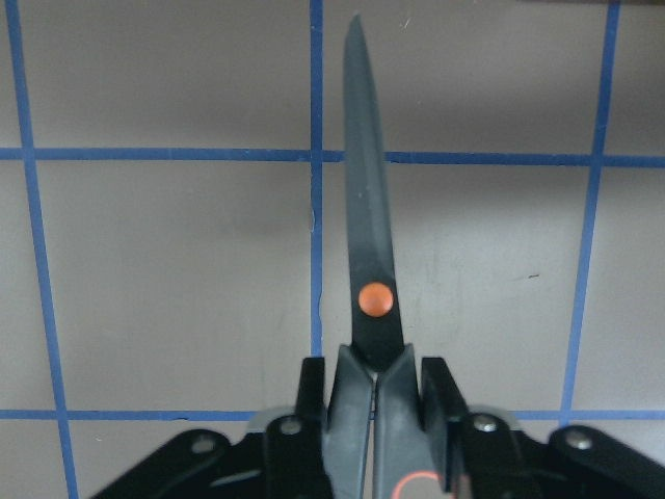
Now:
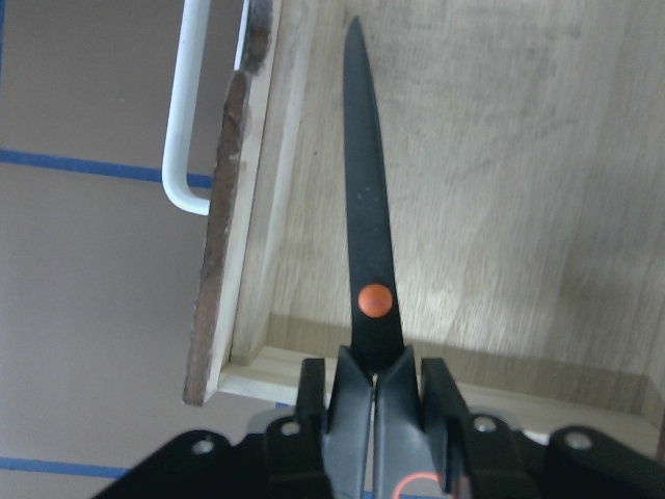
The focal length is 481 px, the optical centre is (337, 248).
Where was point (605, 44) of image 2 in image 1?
out of view
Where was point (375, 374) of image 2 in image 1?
moved
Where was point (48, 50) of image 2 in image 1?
out of view
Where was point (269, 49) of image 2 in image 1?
out of view
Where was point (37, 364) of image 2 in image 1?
[82, 48]
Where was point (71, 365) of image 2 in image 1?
[113, 46]
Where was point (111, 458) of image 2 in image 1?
[164, 136]
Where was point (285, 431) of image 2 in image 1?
on the gripper
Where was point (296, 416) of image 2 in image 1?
on the gripper
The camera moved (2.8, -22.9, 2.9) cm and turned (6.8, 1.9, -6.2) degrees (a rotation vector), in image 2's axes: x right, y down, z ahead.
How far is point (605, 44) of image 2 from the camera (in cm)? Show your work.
Match in image 1: out of view, so can't triangulate
Depth by eye: about 24.2 cm
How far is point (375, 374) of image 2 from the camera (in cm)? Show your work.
Match in image 1: it moved, so can't triangulate
Depth by eye: about 14.6 cm
